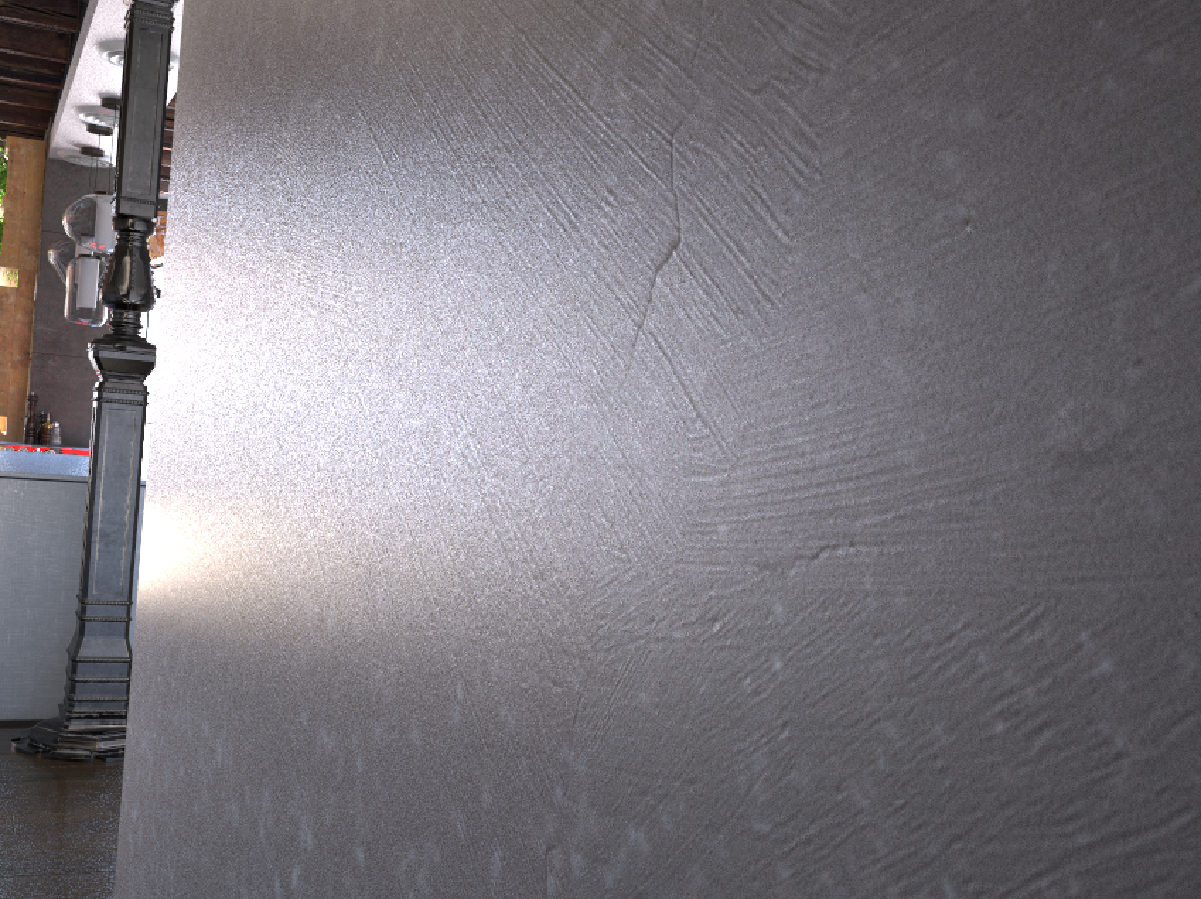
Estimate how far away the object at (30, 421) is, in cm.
678.4
